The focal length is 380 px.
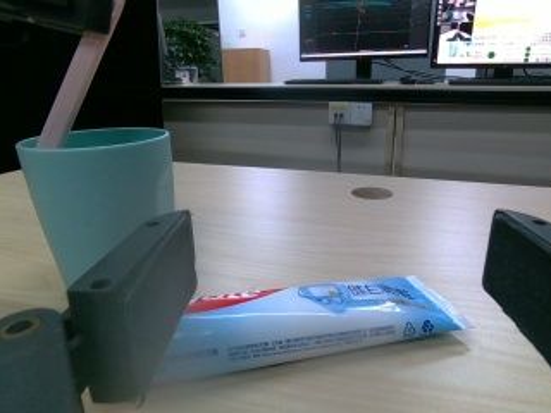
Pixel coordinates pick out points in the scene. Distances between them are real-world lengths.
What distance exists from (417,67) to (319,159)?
69.8 cm

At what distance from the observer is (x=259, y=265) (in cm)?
28.7

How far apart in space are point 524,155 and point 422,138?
1.164 ft

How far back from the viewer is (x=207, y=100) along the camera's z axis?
1.523 m

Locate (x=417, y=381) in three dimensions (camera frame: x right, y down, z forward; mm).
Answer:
(67, 83, 171)

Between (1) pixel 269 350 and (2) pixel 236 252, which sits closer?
(1) pixel 269 350

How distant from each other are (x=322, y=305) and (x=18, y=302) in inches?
7.86

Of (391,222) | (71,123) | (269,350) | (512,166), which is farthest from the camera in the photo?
(512,166)

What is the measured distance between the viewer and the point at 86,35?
0.214m

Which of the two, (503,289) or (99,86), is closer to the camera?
(503,289)

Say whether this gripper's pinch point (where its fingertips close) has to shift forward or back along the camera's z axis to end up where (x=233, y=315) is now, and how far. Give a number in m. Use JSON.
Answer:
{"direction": "forward", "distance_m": 0.068}

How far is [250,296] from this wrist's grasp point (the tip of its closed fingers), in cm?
9.7

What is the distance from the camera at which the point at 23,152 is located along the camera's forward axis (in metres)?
0.215

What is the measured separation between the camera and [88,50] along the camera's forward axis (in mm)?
215

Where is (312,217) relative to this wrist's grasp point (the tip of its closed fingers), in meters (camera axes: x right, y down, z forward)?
(0.019, 0.005, 0.263)

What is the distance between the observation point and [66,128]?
22.5 centimetres

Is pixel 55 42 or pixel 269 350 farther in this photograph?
pixel 55 42

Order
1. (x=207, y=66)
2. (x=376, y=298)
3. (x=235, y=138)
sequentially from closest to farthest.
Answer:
1. (x=376, y=298)
2. (x=235, y=138)
3. (x=207, y=66)

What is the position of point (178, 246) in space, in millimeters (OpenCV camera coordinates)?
(-23, 10, 90)

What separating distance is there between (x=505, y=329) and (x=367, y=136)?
51.32 inches

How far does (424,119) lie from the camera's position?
1336 mm

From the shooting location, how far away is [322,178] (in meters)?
0.513

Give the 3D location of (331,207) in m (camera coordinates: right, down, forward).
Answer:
(0.061, 0.001, 0.400)

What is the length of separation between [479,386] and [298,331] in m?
0.088

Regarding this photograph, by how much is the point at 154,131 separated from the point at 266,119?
131.8 centimetres

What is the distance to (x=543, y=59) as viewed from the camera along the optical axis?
133.5cm

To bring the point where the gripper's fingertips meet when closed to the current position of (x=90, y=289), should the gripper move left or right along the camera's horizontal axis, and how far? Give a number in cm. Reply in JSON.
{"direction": "left", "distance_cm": 4.9}
